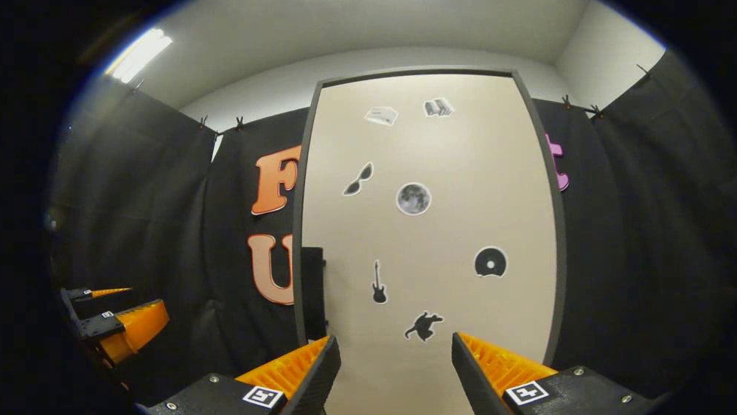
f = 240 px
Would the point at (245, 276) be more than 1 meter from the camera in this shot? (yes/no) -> no
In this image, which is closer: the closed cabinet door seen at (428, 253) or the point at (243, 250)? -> It looks like the closed cabinet door seen at (428, 253) is nearer.
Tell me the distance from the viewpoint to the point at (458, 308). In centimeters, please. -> 24.4 centimeters from the camera.
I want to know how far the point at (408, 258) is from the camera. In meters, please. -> The point at (408, 258) sits about 0.280 meters away.
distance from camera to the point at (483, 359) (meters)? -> About 0.091 meters.
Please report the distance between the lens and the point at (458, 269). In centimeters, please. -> It's 25.7 centimeters away.
